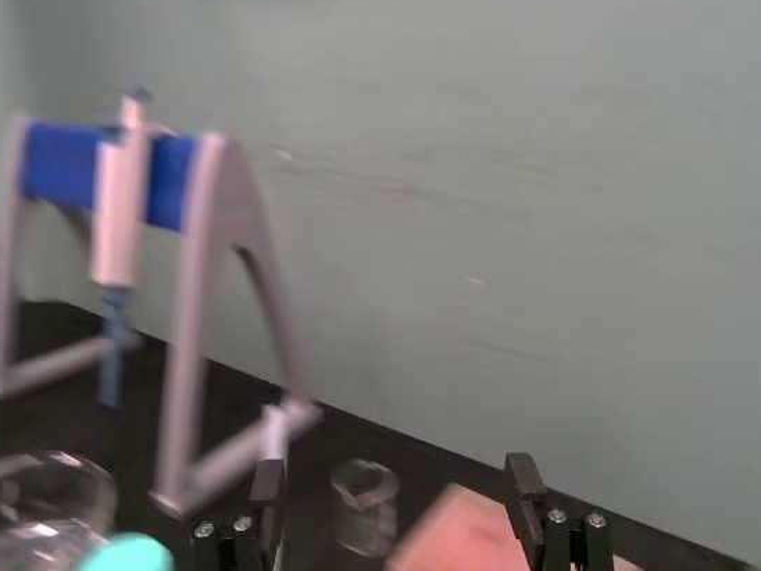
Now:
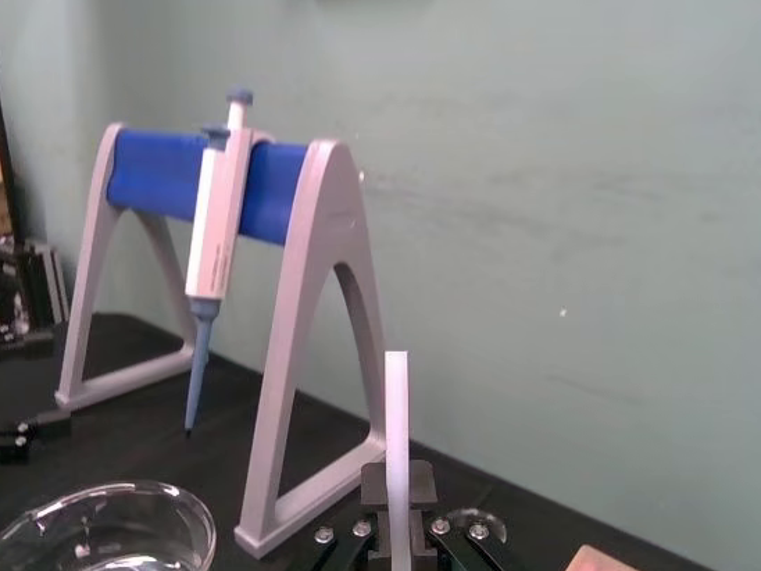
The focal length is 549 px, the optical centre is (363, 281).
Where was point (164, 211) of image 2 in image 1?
[75, 202]
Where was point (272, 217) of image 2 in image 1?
[172, 206]
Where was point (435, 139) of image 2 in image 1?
[351, 119]
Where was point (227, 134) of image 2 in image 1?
[122, 128]
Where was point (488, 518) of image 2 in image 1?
[379, 469]
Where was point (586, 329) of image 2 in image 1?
[496, 295]
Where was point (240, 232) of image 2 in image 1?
[145, 221]
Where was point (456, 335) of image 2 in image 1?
[381, 306]
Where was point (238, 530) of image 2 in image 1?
[151, 492]
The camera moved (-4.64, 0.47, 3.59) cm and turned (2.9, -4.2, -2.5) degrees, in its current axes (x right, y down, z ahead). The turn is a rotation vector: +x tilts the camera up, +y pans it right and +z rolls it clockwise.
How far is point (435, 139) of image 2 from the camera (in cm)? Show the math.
In image 1: (351, 119)
Lens distortion: small
Without the rotation = (351, 119) rotated by (-2.9, 4.2, 2.5) degrees = (398, 149)
Parallax in x = 398 - 435 = -37 px
Pixels from centre = 398 - 363 = 35 px
Depth = (focal length * move right - pixels from centre * move ahead) / parallax = (549 * (-4.64) - 35 * 3.59) / (-37) = (-2547.36 - 125.65) / (-37) = -2673.01 / (-37) = 72.2 cm
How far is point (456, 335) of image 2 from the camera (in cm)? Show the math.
In image 1: (381, 306)
Lens distortion: small
Without the rotation = (381, 306) rotated by (-2.9, 4.2, 2.5) degrees = (420, 336)
Parallax in x = 420 - 456 = -36 px
Pixels from centre = 420 - 363 = 57 px
Depth = (focal length * move right - pixels from centre * move ahead) / parallax = (549 * (-4.64) - 57 * 3.59) / (-36) = (-2547.36 - 204.63) / (-36) = -2751.99 / (-36) = 76.4 cm
